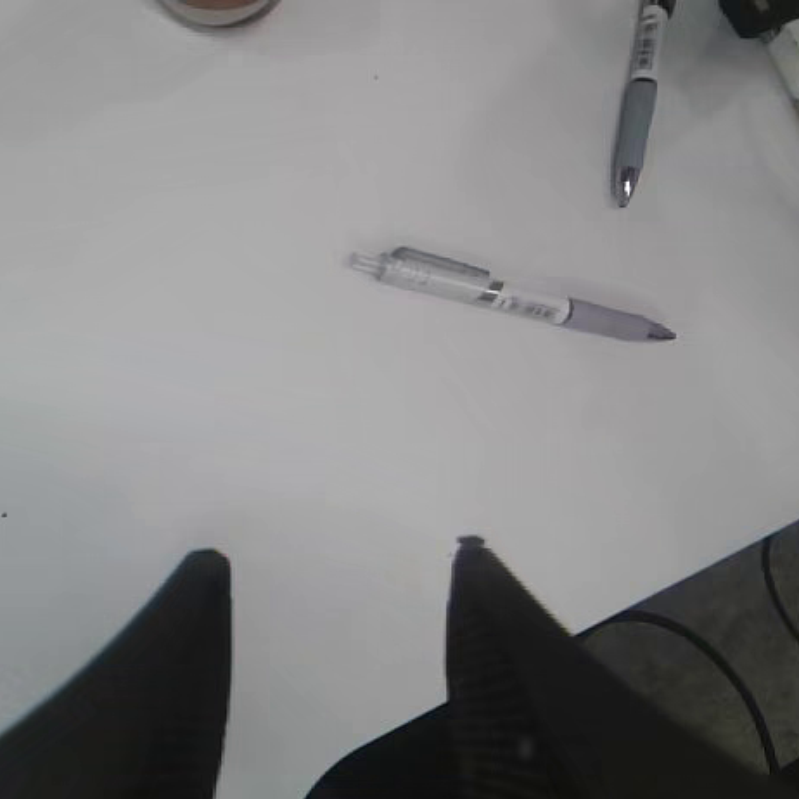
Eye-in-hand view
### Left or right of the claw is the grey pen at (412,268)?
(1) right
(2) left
(1)

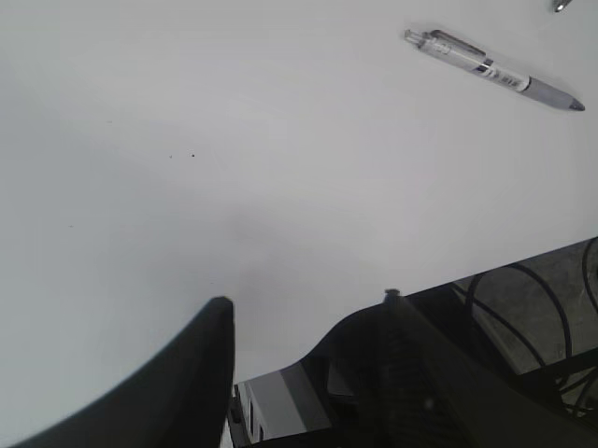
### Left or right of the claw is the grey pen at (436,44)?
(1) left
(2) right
(2)

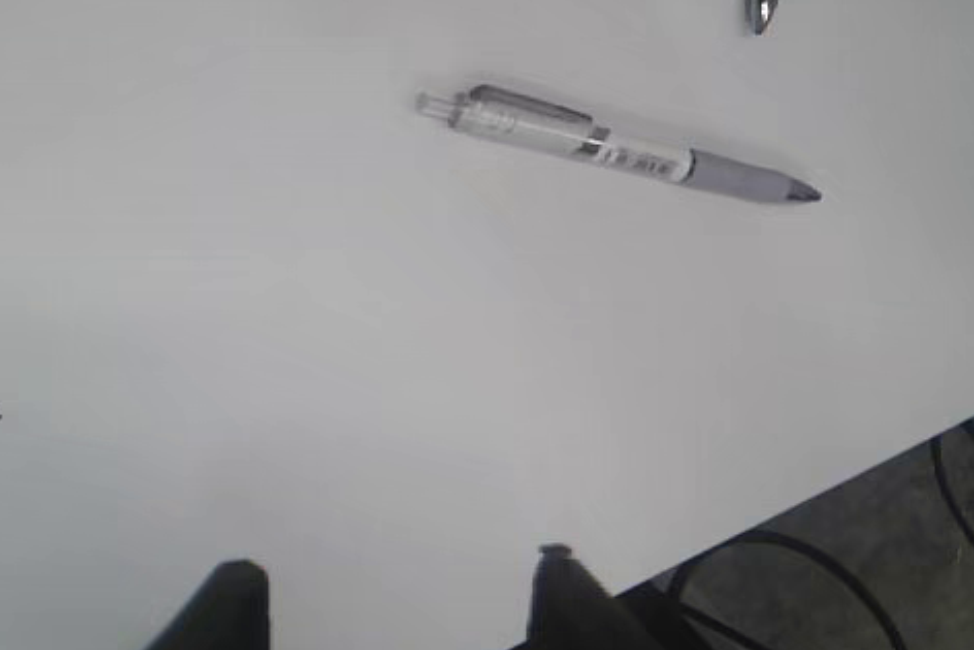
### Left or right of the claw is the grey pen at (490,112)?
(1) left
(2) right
(2)

